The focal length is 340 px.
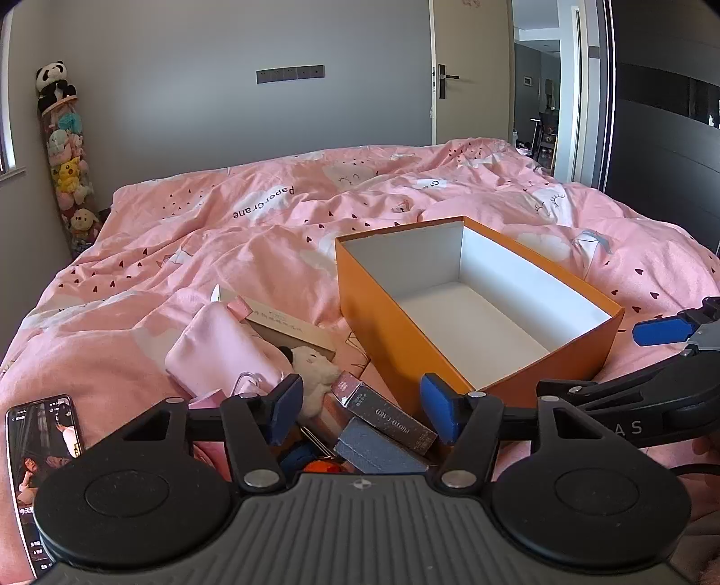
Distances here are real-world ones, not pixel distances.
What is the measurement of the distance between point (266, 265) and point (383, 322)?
0.870 feet

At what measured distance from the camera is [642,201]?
4.623 feet

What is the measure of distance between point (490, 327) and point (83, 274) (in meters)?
0.74

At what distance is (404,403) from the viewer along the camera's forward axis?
1.075ft

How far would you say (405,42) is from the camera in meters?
1.77

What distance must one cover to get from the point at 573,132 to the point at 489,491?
362.8cm

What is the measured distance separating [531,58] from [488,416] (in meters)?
6.56

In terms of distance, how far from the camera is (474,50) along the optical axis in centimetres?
182.3

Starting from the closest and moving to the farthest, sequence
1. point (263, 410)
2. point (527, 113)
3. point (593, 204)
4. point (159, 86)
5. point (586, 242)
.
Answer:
point (263, 410) → point (586, 242) → point (593, 204) → point (159, 86) → point (527, 113)

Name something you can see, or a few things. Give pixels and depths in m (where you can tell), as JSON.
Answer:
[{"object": "white plush toy", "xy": [314, 368], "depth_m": 0.313}, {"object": "open orange box", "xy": [396, 341], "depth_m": 0.307}, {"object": "phone", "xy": [43, 458]}, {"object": "pink duvet", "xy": [202, 234]}, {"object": "beige flat box", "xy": [288, 322], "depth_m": 0.391}, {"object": "open door", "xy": [474, 75], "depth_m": 1.933}]

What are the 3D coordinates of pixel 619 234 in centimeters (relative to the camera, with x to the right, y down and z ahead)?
(51.6, -13.2, 51.5)

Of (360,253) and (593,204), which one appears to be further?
(593,204)

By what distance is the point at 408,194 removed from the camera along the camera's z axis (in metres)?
0.90

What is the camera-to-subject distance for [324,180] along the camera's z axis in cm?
94.8

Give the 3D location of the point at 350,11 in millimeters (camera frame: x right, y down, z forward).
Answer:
(-67, -1869, 1576)

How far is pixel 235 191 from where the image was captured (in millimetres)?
826

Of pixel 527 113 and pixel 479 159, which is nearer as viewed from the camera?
pixel 479 159

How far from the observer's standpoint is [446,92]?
1.95m
